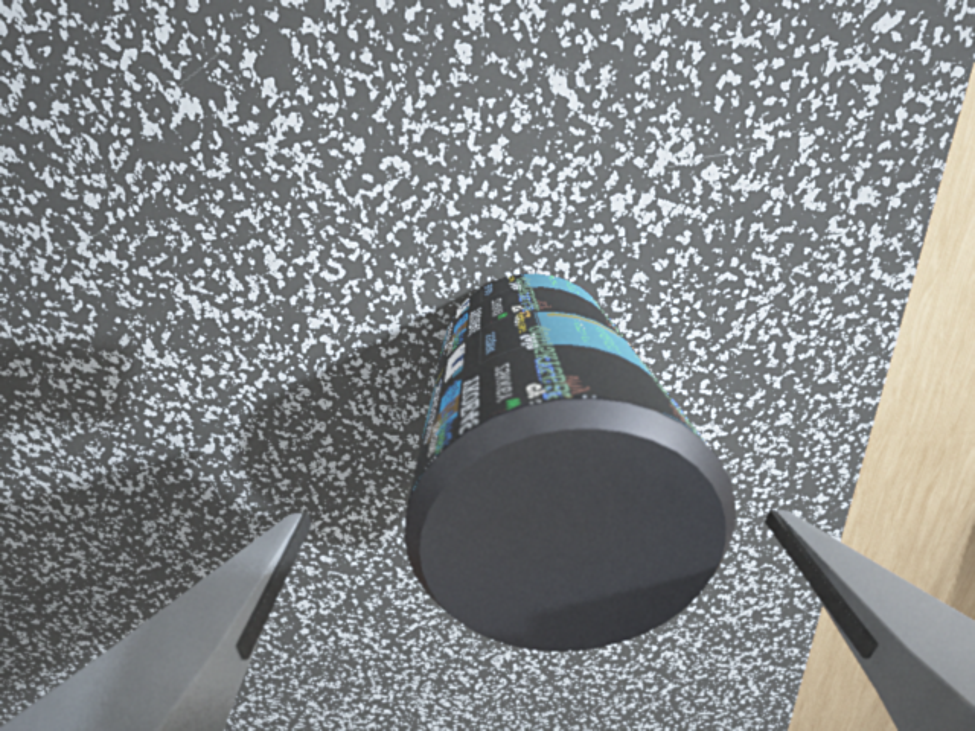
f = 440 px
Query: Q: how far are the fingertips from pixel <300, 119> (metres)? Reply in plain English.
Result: Distance is 0.155 m.
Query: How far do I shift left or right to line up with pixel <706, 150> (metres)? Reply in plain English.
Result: My estimate is 0.068 m to the right.
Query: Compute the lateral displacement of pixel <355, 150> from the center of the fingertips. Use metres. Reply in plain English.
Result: Maybe 0.060 m to the left.
